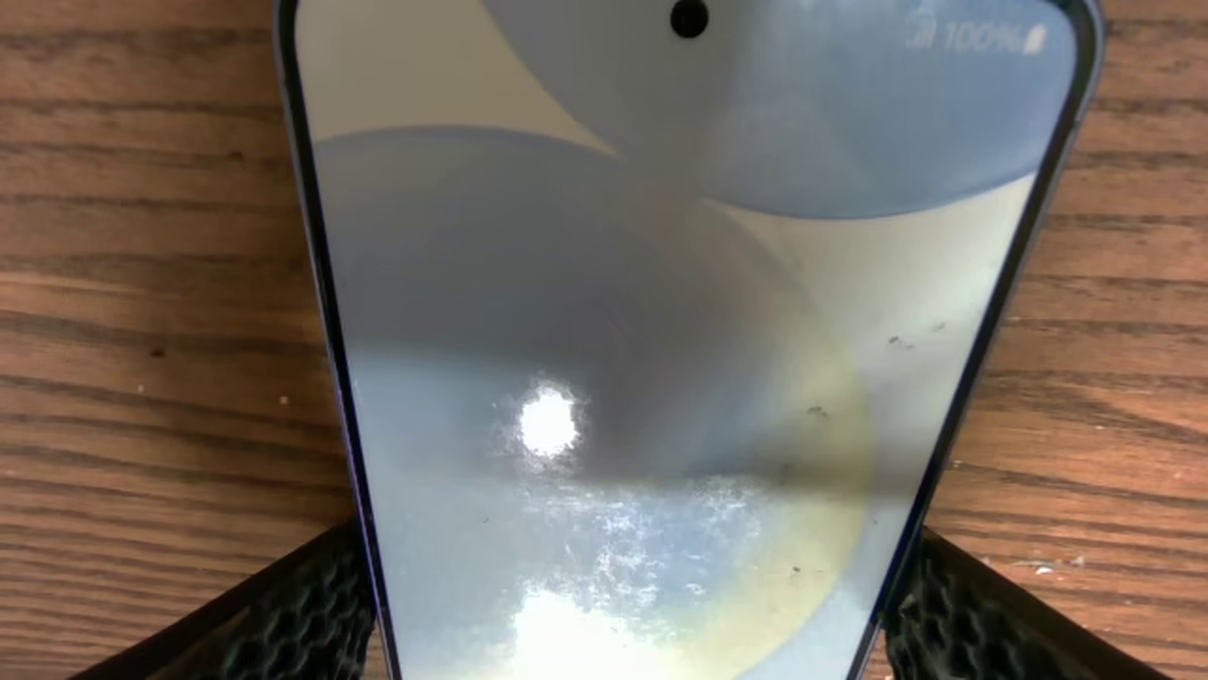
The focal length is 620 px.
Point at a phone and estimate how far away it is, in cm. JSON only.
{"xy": [676, 206], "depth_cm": 6.1}
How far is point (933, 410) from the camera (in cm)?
7.2
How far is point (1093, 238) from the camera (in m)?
0.07
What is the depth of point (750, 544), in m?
0.08
